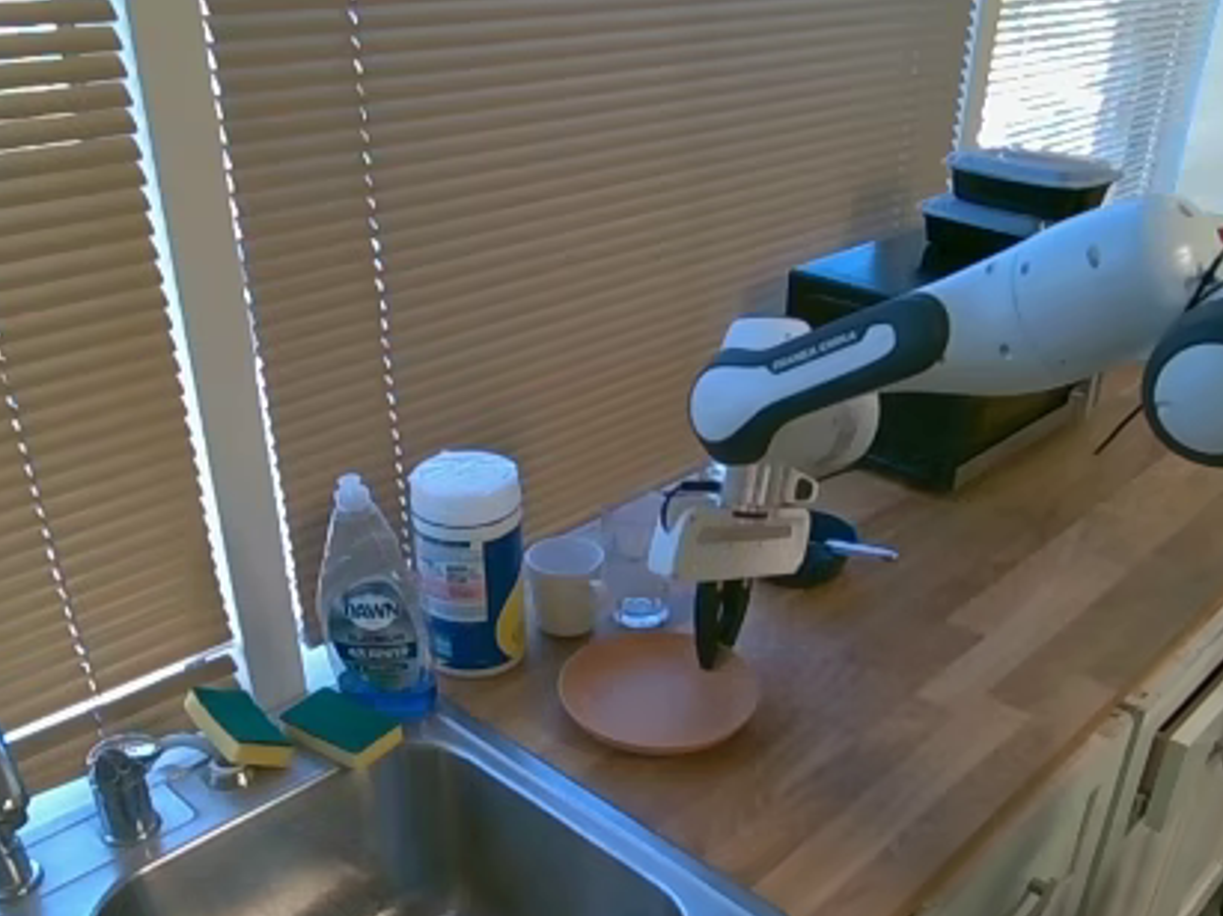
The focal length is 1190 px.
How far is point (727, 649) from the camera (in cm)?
121.3
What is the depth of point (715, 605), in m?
1.181
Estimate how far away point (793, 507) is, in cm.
118.9
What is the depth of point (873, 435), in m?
1.061
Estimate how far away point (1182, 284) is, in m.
0.769
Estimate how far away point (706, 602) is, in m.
1.181
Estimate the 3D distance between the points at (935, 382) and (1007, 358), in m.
0.055
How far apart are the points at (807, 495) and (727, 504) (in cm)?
9.9
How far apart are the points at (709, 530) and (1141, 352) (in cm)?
42.1
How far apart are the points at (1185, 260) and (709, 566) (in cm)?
49.9
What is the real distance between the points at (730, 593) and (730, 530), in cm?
7.7
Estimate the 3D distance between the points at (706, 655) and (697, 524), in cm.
15.0
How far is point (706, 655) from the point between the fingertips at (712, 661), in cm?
2.2
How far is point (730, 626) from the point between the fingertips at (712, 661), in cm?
4.2
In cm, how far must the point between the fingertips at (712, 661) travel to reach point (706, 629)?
4.6
